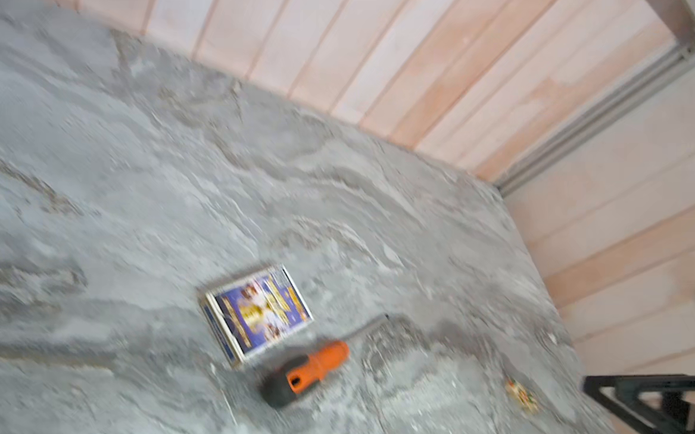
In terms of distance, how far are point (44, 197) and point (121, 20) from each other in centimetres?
27.0

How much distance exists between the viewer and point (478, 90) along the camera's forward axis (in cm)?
73.1

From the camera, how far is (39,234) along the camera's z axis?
26.1 centimetres

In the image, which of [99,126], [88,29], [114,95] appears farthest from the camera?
[88,29]

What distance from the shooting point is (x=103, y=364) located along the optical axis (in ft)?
0.800

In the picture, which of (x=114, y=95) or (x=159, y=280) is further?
(x=114, y=95)

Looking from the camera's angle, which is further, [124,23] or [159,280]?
[124,23]

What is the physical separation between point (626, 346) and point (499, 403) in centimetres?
38.0

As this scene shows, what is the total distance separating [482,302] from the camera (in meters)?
0.618

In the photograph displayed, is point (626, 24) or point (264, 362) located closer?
point (264, 362)

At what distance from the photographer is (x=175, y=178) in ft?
1.211

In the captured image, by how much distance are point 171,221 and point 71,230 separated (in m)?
0.081

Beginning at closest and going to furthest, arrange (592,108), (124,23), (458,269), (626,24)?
(124,23), (458,269), (626,24), (592,108)

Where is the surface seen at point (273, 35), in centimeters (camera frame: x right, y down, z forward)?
(-10.1, -21.7, 53.8)

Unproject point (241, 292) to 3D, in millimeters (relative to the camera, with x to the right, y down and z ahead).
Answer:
(-92, 61, 326)

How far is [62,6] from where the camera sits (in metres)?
0.425

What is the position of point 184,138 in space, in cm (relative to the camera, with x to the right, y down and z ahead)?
(-17.1, -7.5, 40.4)

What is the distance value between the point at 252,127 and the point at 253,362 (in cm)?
27.5

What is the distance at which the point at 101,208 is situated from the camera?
0.997 ft

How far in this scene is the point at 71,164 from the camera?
1.007ft

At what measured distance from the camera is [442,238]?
2.104 ft

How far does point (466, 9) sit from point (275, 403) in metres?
0.546

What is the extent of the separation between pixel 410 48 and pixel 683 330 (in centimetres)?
60.4
